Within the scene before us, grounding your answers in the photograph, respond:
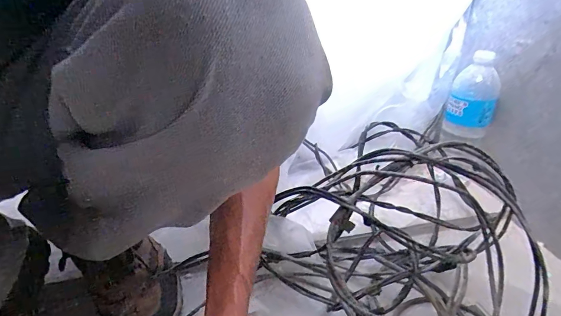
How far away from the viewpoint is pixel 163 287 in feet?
1.442

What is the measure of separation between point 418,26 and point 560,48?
250 millimetres

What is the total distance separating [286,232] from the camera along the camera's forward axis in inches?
18.63

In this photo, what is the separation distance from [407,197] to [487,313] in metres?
0.246

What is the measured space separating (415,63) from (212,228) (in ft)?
1.869

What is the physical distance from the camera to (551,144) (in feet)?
1.922

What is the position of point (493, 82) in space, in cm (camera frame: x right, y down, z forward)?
(37.7, -13.3, 61.1)

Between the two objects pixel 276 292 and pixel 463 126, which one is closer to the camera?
pixel 276 292

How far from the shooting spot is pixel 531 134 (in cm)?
63.5

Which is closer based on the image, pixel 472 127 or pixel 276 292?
pixel 276 292

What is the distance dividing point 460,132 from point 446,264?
270mm

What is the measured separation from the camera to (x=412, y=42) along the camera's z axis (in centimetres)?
72.3

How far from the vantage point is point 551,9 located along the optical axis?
0.510 m

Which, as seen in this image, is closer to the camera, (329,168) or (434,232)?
(434,232)

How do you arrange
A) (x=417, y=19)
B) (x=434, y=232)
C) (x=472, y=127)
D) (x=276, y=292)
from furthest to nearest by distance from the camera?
(x=417, y=19), (x=472, y=127), (x=434, y=232), (x=276, y=292)

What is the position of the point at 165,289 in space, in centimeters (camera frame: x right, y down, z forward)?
(-14.6, 16.6, 43.8)

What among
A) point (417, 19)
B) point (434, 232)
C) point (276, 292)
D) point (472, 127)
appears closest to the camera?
point (276, 292)

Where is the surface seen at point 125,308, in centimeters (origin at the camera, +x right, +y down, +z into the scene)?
(-18.3, 17.7, 40.9)

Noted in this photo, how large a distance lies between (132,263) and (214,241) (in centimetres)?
16.3

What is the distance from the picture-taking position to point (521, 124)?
2.140ft

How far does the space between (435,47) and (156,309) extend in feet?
2.168

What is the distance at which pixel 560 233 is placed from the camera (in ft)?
1.926

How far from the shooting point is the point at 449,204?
2.062 feet
